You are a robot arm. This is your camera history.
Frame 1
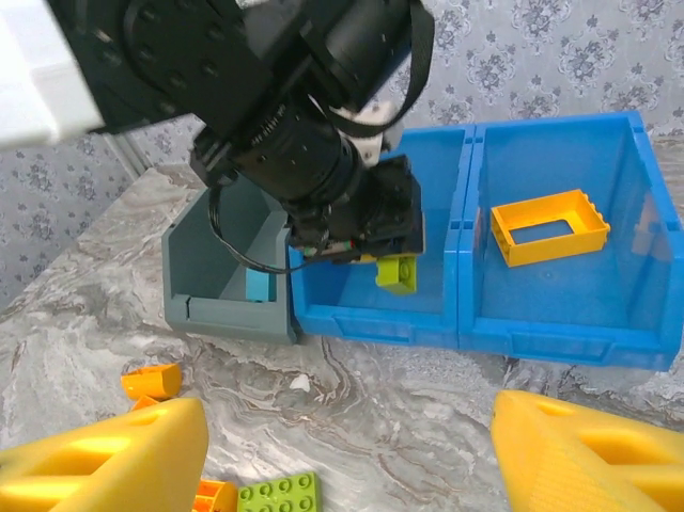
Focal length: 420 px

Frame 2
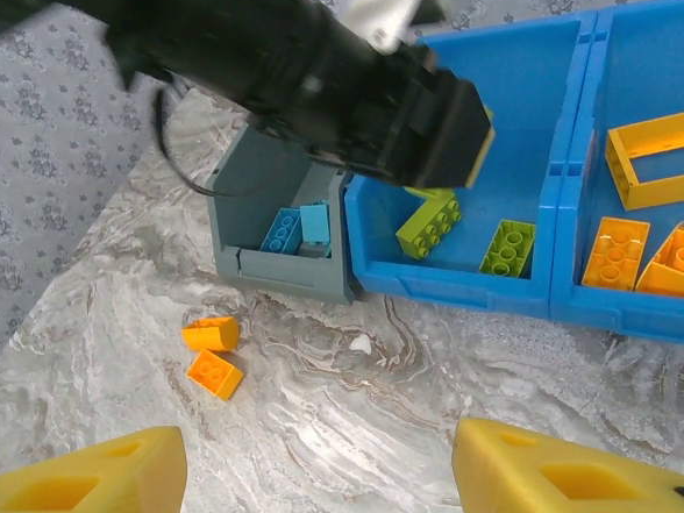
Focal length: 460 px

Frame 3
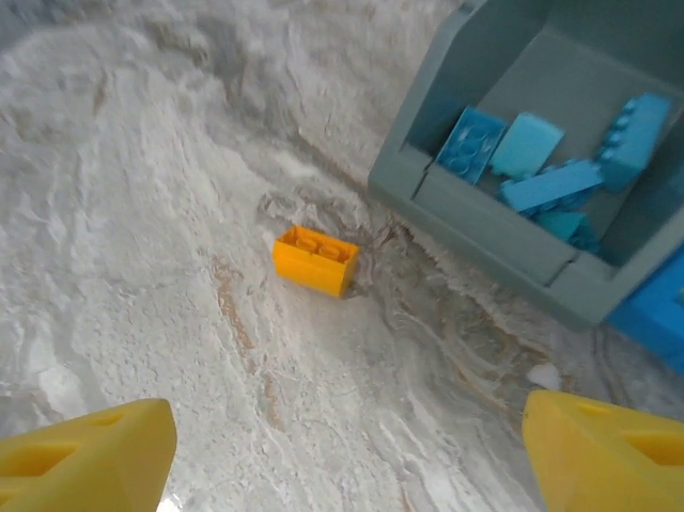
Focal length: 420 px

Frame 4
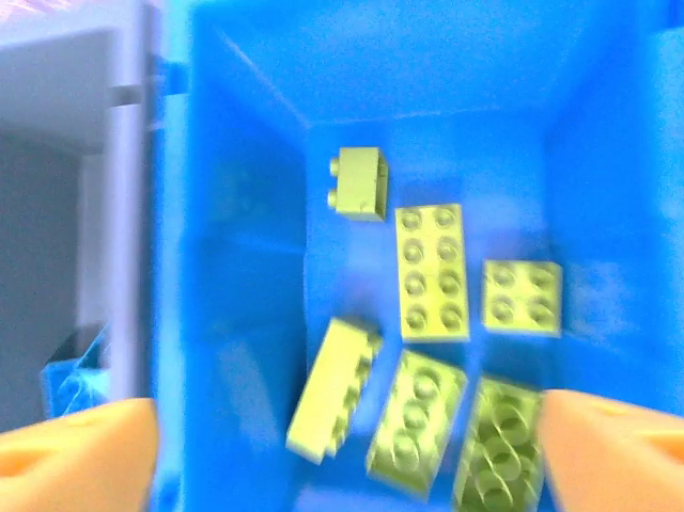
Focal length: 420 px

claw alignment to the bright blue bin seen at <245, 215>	left 0.04m, then up 0.01m
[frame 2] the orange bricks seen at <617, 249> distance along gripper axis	0.24m
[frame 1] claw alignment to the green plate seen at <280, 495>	left 0.05m, then down 0.23m
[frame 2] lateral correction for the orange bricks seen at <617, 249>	right
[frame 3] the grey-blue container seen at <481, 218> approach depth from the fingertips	0.15m
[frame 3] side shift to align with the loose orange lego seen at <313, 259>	left 0.02m
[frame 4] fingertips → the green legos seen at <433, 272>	0.12m
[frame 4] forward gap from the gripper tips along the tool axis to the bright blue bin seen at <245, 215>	0.09m
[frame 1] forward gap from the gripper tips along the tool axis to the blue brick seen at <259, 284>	0.35m
